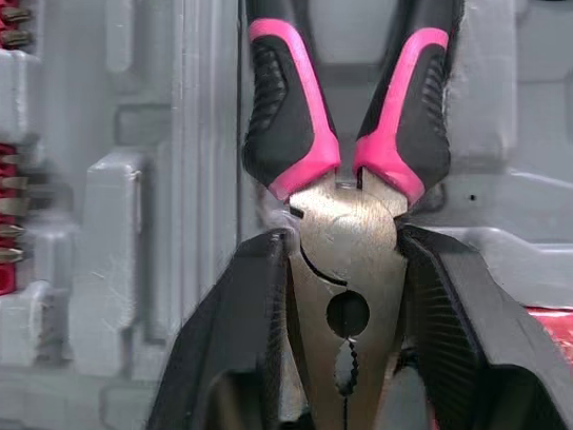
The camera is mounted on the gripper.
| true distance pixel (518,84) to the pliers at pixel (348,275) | 7 cm. |
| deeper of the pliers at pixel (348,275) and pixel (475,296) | The pliers at pixel (348,275). |
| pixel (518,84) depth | 11 cm. |
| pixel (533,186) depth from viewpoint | 11 cm. |
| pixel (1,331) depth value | 13 cm. |
